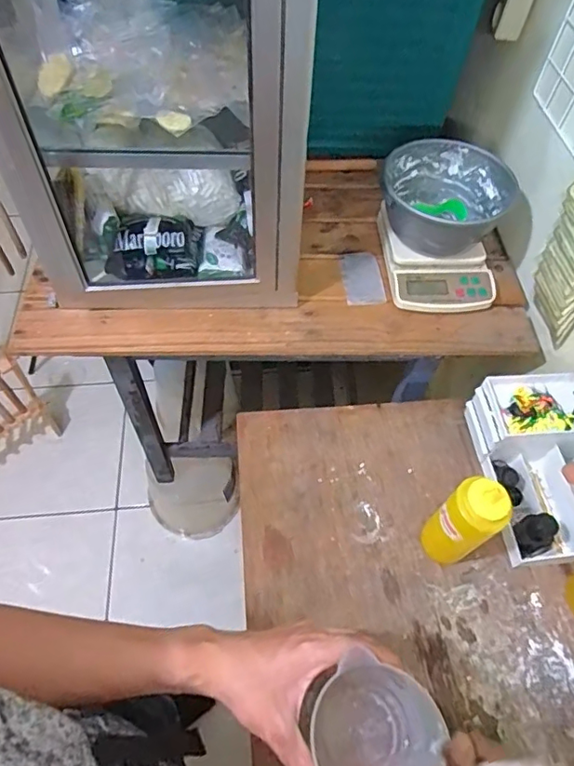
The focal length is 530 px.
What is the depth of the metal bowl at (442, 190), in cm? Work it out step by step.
Endpoints: (382, 196), (519, 196)
Physical size ≈ 21.9 cm
Size in the image = 519 − 382 = 137 px
Depth = focal length × physical size ÷ size in the image = 530 × 21.9 ÷ 137 = 84.7 cm
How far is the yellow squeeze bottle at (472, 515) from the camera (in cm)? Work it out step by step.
Endpoints: (430, 558), (503, 485)
Physical size ≈ 12.2 cm
Size in the image = √((503 − 430)² + (558 − 485)²) = 103 px
Depth = focal length × physical size ÷ size in the image = 530 × 12.2 ÷ 103 = 62.8 cm
